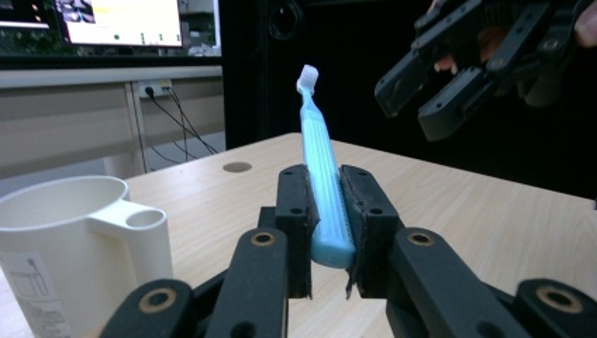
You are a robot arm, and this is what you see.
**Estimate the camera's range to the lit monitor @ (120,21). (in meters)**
Around 1.60 metres.

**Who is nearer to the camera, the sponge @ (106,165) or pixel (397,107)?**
There isn't a sponge in this view.

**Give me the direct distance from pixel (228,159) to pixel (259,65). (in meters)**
Around 0.98 metres.

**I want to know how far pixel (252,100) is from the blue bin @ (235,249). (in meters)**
I can't see the blue bin here.

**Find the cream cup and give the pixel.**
(66,247)

